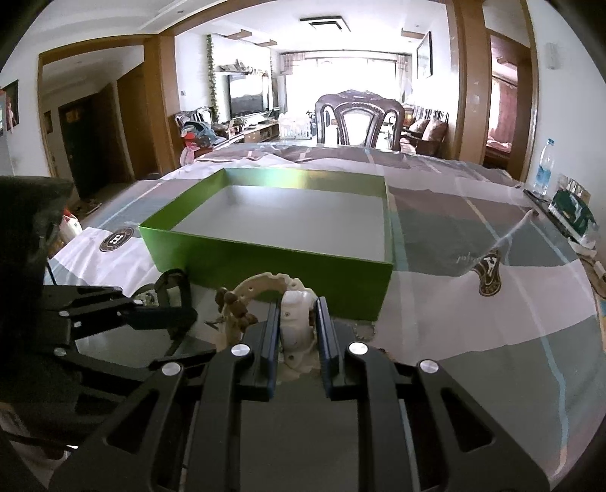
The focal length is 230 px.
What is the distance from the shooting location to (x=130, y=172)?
3.129 meters

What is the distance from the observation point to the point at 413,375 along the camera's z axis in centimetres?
6.5

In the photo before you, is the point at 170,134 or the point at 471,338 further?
the point at 170,134

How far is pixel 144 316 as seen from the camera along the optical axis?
13.5cm

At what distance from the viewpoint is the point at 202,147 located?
2789 mm

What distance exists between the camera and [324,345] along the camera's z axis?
0.278 ft

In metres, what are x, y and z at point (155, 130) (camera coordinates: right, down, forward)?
(-2.107, -1.693, 2.612)

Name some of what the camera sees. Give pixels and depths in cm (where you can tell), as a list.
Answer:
- green tissue box (572, 217)
- white watch (297, 318): 10.5 cm
- water bottle (542, 166)
- wooden chair (361, 120): 100.2 cm
- patterned tablecloth (492, 302): 20.3 cm

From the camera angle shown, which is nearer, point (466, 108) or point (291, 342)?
point (291, 342)

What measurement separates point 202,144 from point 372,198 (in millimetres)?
3100

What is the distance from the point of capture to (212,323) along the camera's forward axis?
0.212 meters

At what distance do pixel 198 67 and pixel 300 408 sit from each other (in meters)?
4.317

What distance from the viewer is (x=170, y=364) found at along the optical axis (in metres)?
0.067

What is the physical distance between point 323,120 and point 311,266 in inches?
43.43

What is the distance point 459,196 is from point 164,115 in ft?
11.398

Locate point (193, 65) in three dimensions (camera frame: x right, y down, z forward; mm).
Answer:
(-1698, -2874, 2586)

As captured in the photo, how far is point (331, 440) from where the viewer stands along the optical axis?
123mm

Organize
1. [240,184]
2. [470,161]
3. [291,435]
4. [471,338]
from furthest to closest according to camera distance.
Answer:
[470,161] → [240,184] → [471,338] → [291,435]
